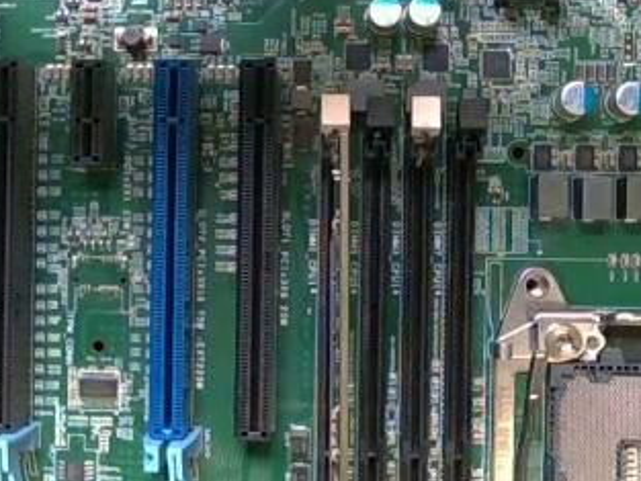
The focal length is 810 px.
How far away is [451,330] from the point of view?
19.8 centimetres

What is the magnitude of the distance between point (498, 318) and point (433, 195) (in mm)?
34

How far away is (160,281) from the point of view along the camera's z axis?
0.629 feet

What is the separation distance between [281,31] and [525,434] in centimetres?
11.0

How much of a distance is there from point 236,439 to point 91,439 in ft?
0.121

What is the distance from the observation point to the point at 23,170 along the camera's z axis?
0.197 m

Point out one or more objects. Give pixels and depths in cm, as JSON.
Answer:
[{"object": "ram", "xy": [336, 322], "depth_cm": 19.7}]

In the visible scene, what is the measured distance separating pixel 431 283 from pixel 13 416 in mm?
107

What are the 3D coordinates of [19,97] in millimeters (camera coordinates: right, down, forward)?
(-74, -35, 195)

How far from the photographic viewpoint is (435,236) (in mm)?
198

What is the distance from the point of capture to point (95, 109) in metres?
0.192

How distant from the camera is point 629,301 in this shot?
7.83 inches

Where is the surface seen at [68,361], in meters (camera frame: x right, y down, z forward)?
(-0.063, 0.030, 0.199)

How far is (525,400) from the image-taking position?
0.197 m

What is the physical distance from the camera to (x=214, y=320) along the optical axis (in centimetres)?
19.9
